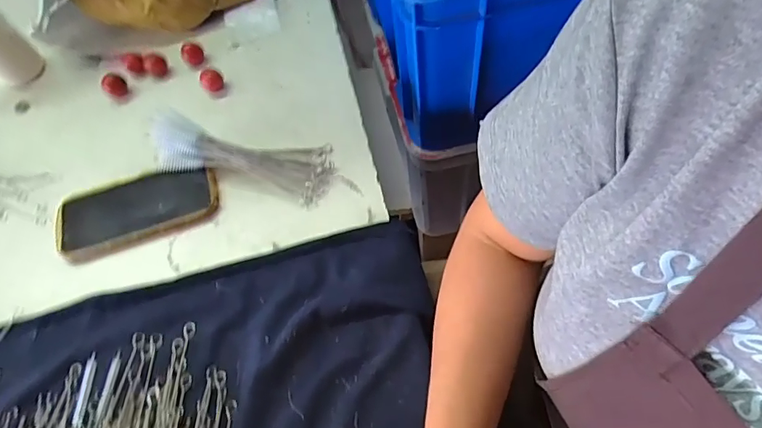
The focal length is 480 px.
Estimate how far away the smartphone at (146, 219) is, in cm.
52.7
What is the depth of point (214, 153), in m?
0.507
